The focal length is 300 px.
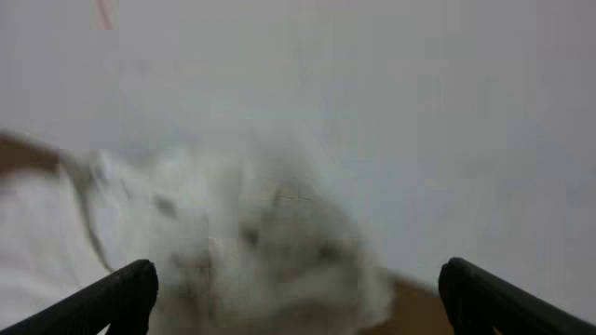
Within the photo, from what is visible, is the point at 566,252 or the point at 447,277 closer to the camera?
the point at 447,277

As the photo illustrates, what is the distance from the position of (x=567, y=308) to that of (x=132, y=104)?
43.6 cm

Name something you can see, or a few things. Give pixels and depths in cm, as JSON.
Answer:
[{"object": "blurred white garment", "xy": [251, 232], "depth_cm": 19.3}, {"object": "pale wall", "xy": [447, 111], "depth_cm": 19.6}]

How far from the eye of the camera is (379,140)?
22.1 centimetres

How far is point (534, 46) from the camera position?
0.16 meters

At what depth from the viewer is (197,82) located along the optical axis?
23.2 cm

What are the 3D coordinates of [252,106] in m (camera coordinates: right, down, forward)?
(-0.036, -0.047, 0.232)

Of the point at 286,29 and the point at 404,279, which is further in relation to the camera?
the point at 404,279

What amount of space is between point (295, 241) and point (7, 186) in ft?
0.62

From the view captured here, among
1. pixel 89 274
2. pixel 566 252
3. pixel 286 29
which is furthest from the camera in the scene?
pixel 566 252

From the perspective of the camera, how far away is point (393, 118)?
0.21 meters

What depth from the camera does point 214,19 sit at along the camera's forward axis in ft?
0.65

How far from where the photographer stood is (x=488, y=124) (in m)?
0.19

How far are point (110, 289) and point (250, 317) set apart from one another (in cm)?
12.8

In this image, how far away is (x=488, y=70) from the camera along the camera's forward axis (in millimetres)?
176

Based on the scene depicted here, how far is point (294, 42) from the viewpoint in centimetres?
19.6

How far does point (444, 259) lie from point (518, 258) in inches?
2.28

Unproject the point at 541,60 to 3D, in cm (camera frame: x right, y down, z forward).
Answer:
(13.4, -6.0, 16.6)
